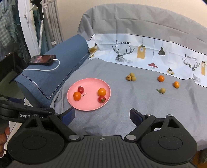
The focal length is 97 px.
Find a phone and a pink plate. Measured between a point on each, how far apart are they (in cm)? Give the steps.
Phone: pixel (42, 59), depth: about 39.7 cm
Pink plate: pixel (89, 107), depth: about 39.3 cm
Gap in the image plane: about 32.4 cm
Depth gap = 39.7 - 39.3 = 0.4 cm
Distance = sqrt(gap in the image plane^2 + depth gap^2) = sqrt(32.4^2 + 0.4^2) = 32.4 cm
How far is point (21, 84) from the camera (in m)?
0.295
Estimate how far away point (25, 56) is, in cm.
145.0
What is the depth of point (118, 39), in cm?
69.9
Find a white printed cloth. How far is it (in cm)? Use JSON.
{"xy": [148, 51], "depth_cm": 65.5}
